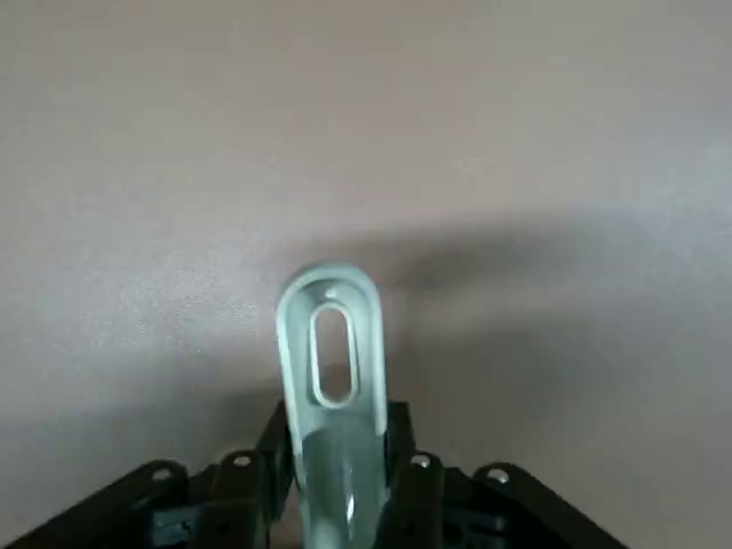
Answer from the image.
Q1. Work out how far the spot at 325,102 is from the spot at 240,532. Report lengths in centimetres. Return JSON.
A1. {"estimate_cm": 19.6}

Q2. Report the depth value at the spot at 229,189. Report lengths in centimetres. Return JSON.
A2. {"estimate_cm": 21.9}

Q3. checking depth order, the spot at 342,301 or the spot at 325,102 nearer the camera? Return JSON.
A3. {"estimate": "spot at 342,301"}

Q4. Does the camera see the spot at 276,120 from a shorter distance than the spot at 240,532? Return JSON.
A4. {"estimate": false}

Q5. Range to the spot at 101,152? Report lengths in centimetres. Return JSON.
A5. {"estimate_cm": 21.6}

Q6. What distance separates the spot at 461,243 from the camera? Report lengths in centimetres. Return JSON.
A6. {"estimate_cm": 22.4}

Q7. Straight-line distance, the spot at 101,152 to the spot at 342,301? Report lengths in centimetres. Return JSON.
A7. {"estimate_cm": 15.9}

